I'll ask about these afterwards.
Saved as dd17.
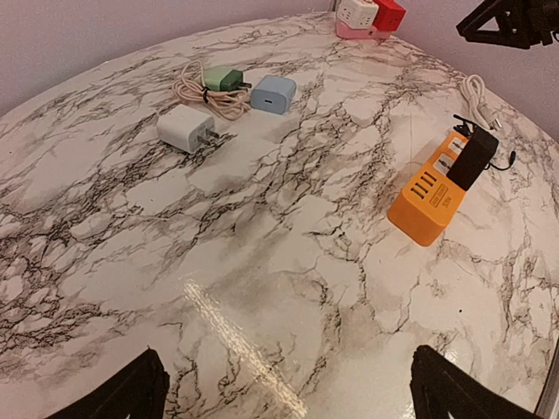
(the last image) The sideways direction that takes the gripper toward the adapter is left.
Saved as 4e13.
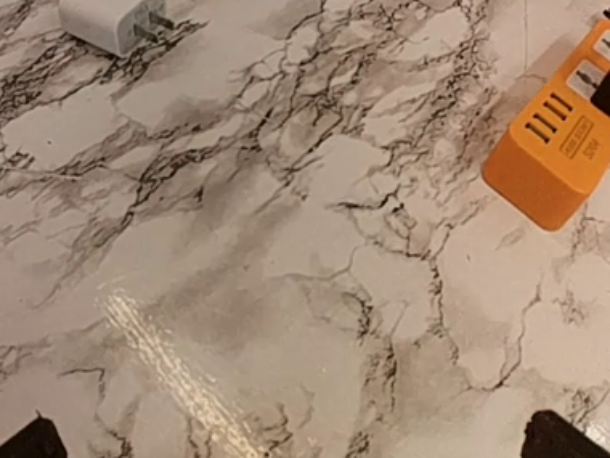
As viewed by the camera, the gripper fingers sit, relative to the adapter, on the right.
